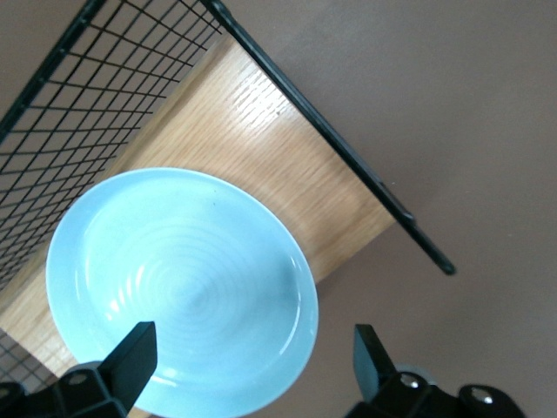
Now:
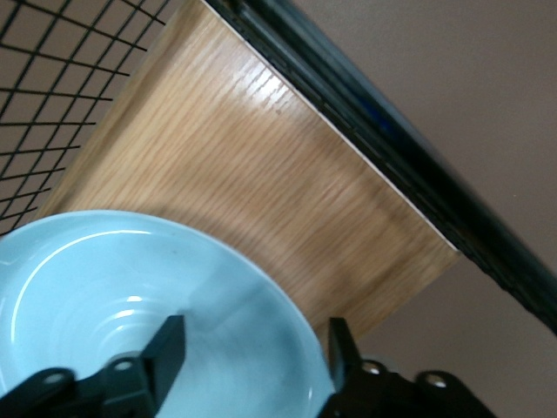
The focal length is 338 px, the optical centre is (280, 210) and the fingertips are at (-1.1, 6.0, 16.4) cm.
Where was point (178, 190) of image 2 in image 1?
[206, 162]
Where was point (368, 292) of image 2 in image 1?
[332, 241]
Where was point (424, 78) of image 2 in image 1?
[398, 92]
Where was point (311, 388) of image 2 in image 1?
[299, 309]
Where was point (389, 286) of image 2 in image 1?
[347, 238]
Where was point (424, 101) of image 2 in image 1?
[397, 111]
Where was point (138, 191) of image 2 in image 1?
[179, 160]
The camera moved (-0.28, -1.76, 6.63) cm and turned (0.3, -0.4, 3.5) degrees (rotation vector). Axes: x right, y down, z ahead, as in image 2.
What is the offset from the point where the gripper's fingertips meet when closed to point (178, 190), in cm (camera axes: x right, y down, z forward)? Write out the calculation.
In image 1: (206, 162)
Lens distortion: small
Corrected for the turn = (206, 162) rotated by (-0.3, 0.4, -3.5) degrees = (206, 168)
Disparity in x = 206 − 178 = 28 px
Pixels from centre = 206 − 280 = -74 px
Depth = (focal length × move right − pixels from centre × move ahead) ÷ disparity = (338 × (-0.28) − (-74) × 6.63) ÷ 28 = (-94.64 − (-490.62)) ÷ 28 = 395.98 ÷ 28 = 14.1 cm
Right of the camera = (x − centre x) × depth ÷ focal length = (178 − 280) × 14.1 ÷ 338 = -4.3 cm
Down from the camera = (y − centre y) × depth ÷ focal length = (190 − 210) × 14.1 ÷ 338 = -0.8 cm
From the fingertips = (right, down, depth) − fingertips = (-4.3, -0.8, 14.1) − (-1.1, 6.0, 16.4) = (-3.2, -6.8, -2.3) cm
Would the fingertips close on that exact spot? no
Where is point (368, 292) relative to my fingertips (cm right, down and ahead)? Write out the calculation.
In image 1: (332, 241)
Lens distortion: small
Corrected for the turn = (332, 241) rotated by (-0.3, 0.4, -3.5) degrees = (336, 240)
Disparity in y = 240 − 292 = -52 px
Pixels from centre = 240 − 210 = 30 px
Depth = (focal length × move down − pixels from centre × move ahead) ÷ disparity = (338 × (-1.76) − 30 × 6.63) ÷ (-52) = (-594.88 − 198.9) ÷ (-52) = -793.78 ÷ (-52) = 15.3 cm
Right of the camera = (x − centre x) × depth ÷ focal length = (368 − 280) × 15.3 ÷ 338 = 4.0 cm
Down from the camera = (y − centre y) × depth ÷ focal length = (292 − 210) × 15.3 ÷ 338 = 3.7 cm
From the fingertips = (right, down, depth) − fingertips = (4.0, 3.7, 15.3) − (-1.1, 6.0, 16.4) = (5.1, -2.3, -1.1) cm
Would the fingertips close on that exact spot? no
